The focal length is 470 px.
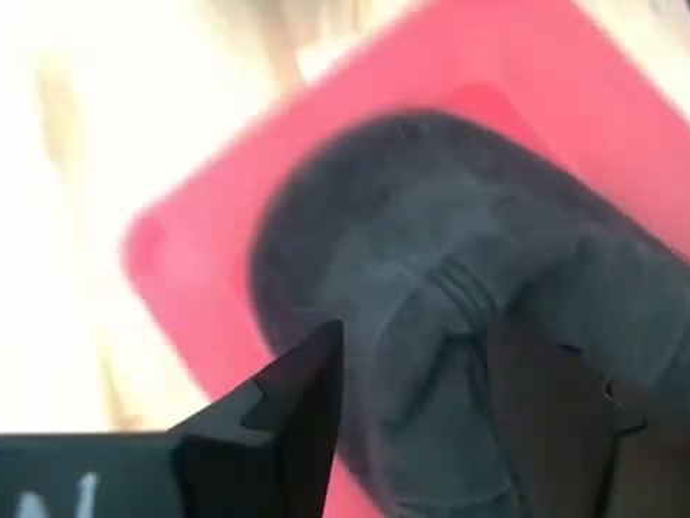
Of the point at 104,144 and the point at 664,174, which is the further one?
the point at 104,144

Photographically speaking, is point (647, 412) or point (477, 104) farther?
point (477, 104)

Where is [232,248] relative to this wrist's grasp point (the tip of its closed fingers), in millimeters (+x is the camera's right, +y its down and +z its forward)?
(-75, -26, 135)

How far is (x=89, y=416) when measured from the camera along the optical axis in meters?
0.238

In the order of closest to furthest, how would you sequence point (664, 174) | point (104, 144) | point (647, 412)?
1. point (647, 412)
2. point (664, 174)
3. point (104, 144)

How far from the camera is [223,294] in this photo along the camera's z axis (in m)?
0.239

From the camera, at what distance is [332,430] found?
9.0 cm

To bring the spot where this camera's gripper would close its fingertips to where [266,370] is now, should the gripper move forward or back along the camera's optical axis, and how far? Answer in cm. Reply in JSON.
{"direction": "back", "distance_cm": 2.9}

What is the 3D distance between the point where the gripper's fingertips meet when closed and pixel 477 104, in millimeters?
179

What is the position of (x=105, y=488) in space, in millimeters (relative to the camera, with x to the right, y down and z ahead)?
(-18, 17, 36)

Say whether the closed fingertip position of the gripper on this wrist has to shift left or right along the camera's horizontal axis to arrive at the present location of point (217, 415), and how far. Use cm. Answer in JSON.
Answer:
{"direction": "left", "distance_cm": 3.5}

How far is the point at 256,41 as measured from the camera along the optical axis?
26.0 cm

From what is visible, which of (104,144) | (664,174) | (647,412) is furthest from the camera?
(104,144)

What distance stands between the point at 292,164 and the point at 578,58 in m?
0.161

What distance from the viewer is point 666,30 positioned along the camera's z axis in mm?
236

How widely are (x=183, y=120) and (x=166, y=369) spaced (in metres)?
0.132

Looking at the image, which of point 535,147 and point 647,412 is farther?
point 535,147

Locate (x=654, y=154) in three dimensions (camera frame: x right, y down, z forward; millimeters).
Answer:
(158, -53, 226)

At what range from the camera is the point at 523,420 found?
8.3 centimetres

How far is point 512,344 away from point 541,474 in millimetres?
23

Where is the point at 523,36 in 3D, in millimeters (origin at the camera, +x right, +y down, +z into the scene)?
(97, -120, 244)

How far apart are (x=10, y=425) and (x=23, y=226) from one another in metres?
0.102

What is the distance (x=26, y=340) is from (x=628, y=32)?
0.355m

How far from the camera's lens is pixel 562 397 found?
0.225 feet

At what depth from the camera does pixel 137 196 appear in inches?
9.99

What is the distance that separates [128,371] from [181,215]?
0.274 feet

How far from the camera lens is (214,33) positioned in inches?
10.38
